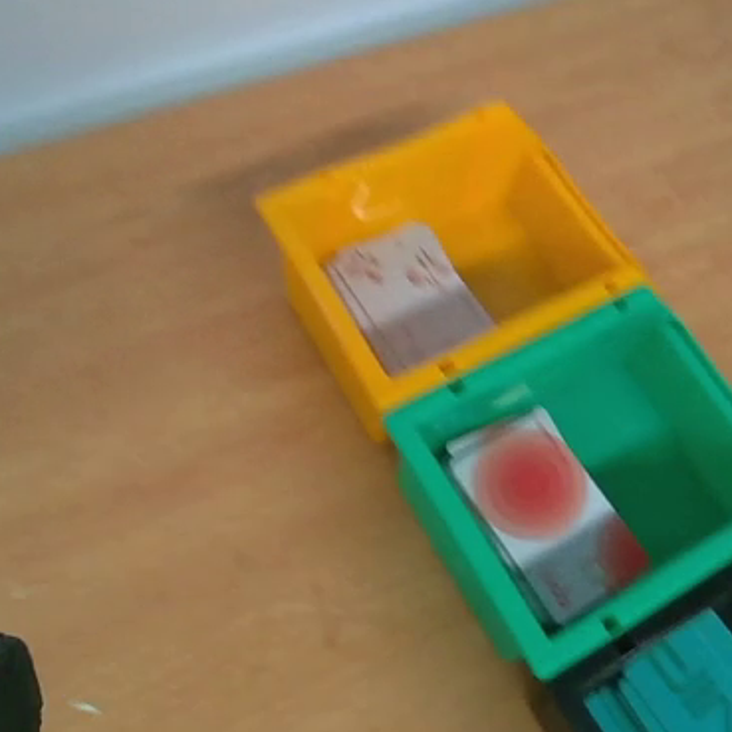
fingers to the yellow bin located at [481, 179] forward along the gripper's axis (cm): 37.1
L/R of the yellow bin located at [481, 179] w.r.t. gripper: right
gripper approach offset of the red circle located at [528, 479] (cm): 23.7
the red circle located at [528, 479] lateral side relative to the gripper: right
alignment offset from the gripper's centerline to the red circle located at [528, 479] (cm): right: 5.8 and down: 11.6
